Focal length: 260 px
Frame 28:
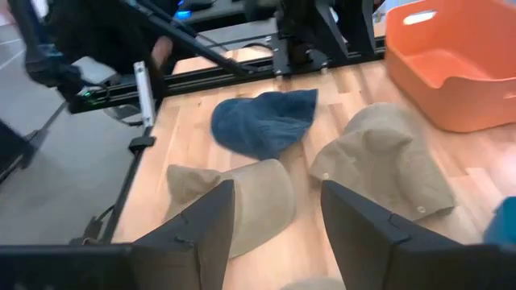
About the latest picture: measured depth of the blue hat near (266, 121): 47.5 cm
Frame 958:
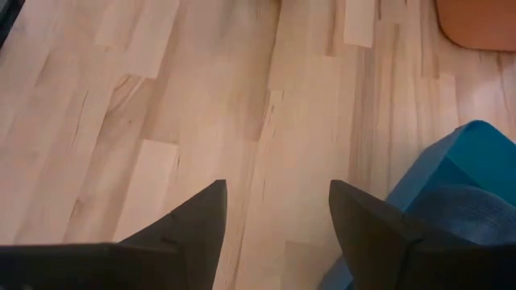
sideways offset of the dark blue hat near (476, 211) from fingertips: Right by 20.2 cm
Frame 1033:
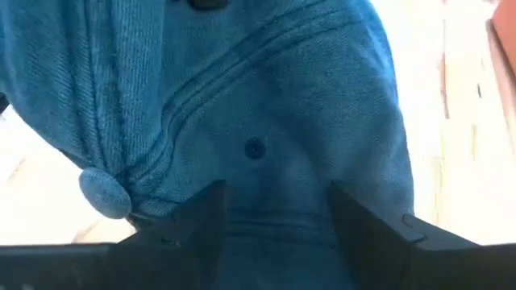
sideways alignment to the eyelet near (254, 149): Left by 1.1 cm
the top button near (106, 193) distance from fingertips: 6.9 cm
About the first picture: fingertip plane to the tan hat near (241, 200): 23.5 cm
